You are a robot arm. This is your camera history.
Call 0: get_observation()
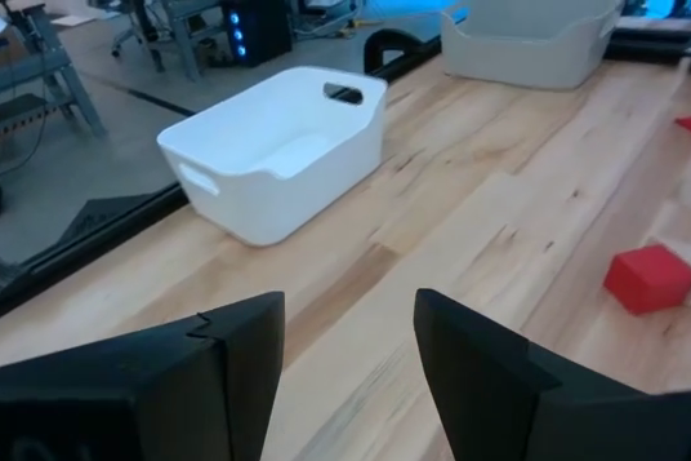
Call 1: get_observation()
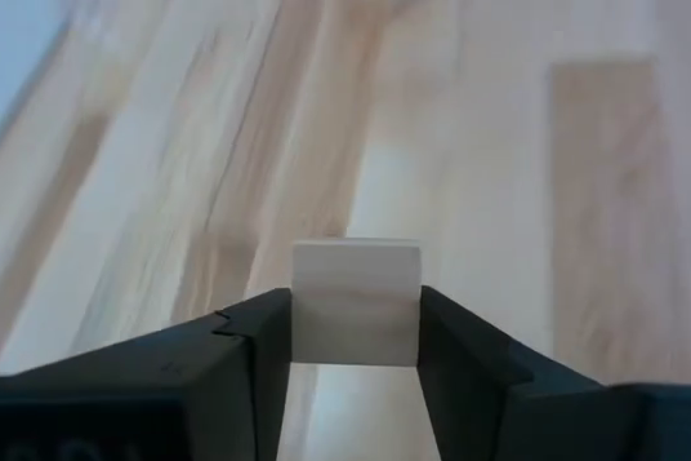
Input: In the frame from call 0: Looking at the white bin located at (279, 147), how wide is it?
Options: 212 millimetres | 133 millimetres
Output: 212 millimetres
